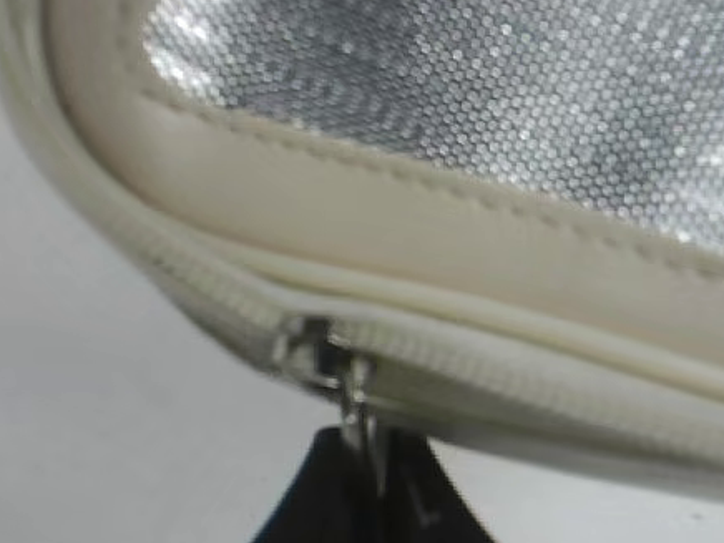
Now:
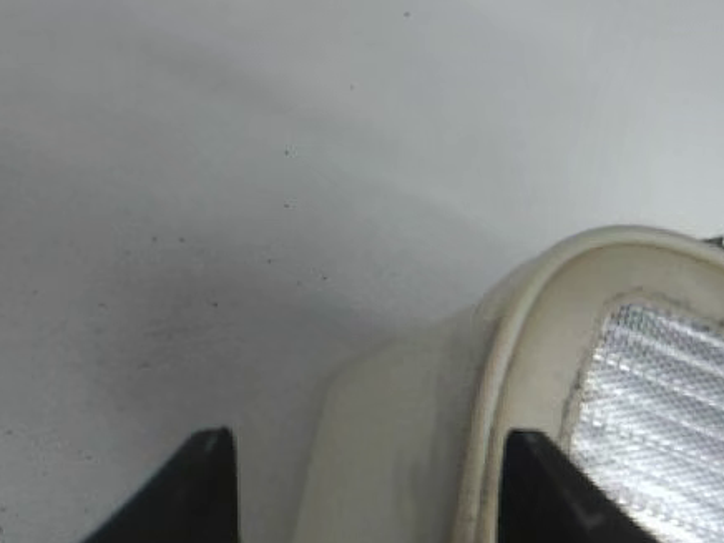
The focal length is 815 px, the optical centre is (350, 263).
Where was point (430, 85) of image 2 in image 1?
out of view
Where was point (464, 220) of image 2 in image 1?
out of view
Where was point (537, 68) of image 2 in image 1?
out of view
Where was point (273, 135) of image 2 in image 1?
out of view
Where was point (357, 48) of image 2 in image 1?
out of view
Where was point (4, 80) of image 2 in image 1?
out of view
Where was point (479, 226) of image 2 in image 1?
out of view
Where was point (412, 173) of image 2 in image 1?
out of view
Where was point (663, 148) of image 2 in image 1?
out of view
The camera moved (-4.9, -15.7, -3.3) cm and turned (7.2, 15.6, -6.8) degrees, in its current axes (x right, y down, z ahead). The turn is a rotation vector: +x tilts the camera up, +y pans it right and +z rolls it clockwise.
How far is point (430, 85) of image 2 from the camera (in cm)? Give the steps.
Match in image 1: out of view, so can't triangulate
Estimated depth ~ 31.2 cm
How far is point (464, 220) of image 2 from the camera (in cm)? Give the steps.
Match in image 1: out of view, so can't triangulate
Estimated depth ~ 30.4 cm
